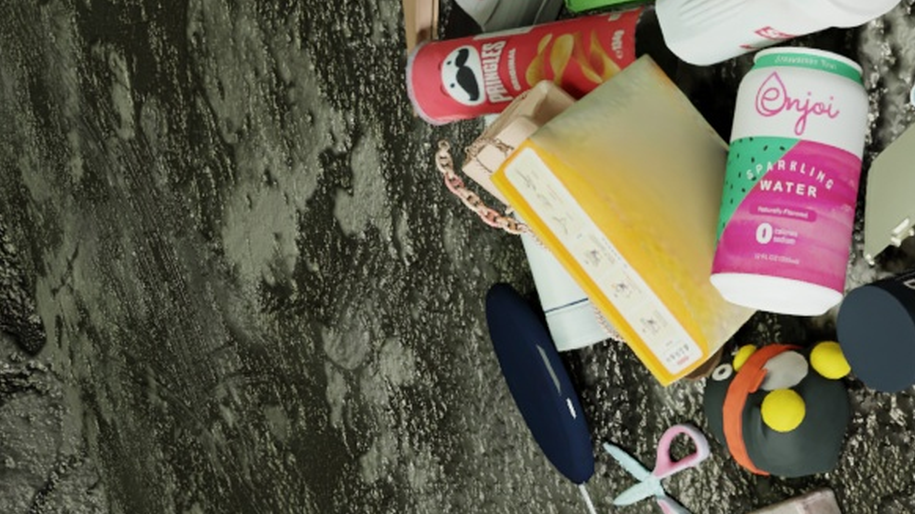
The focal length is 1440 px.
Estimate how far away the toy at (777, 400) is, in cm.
105.9
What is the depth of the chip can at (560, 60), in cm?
116.0
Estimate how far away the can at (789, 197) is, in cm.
95.9
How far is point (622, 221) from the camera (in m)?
0.99
